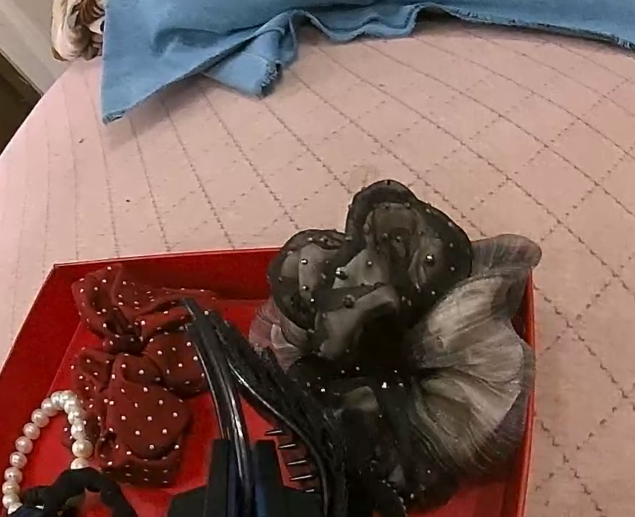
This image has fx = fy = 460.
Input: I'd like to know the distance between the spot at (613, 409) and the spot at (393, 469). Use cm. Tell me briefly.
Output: 8.9 centimetres or so.
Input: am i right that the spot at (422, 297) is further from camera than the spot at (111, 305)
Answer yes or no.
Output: no
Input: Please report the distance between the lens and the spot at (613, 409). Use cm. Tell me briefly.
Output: Looks like 13.2 centimetres.
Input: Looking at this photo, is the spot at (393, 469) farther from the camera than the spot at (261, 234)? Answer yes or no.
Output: no
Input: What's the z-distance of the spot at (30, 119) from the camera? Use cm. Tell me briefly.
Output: Around 54.7 centimetres.
